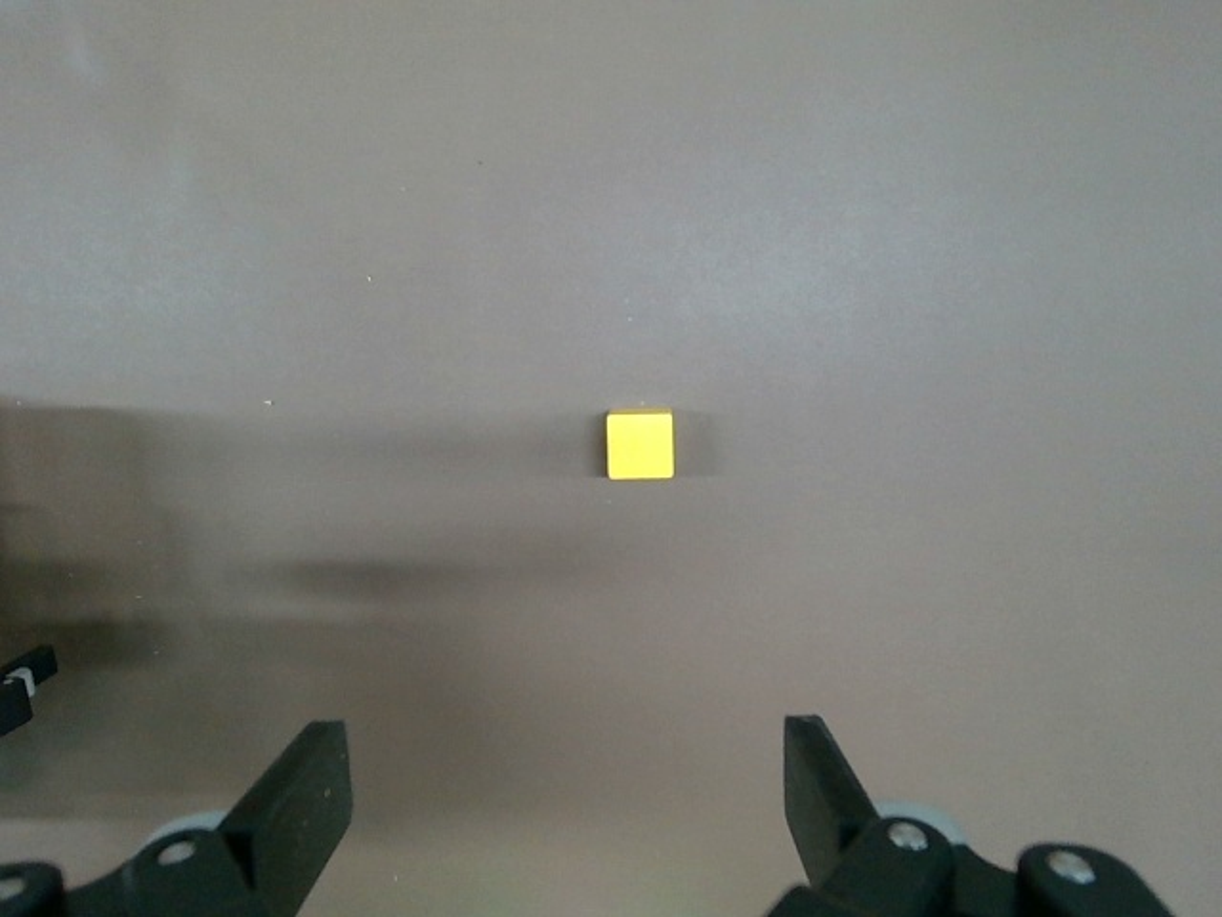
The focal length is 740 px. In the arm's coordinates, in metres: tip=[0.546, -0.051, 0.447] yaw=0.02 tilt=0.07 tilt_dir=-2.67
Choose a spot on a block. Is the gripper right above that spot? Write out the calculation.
Block: at (640, 446)
Spot straight below the gripper: (630, 461)
Offset right in the image ≈ 0.008 m
Offset up in the image ≈ 0.012 m
Image right, in the arm's axes = (cos(yaw), sin(yaw)) = (cos(0.02), sin(0.02)) = (1.000, 0.020)
Image up, in the arm's axes = (-sin(yaw), cos(yaw)) = (-0.020, 1.000)
Move = offset right · image right + offset up · image up = 0.008 · (1.000, 0.020) + 0.012 · (-0.020, 1.000) = (0.008, 0.012) m
Goal = tip + move = (0.546, -0.051) + (0.008, 0.012) = (0.554, -0.039) m
Distance to move = √(0.008² + 0.012²) = 0.014 m
Lined up (within 0.02 m)? 0.014 < 0.02, so yes
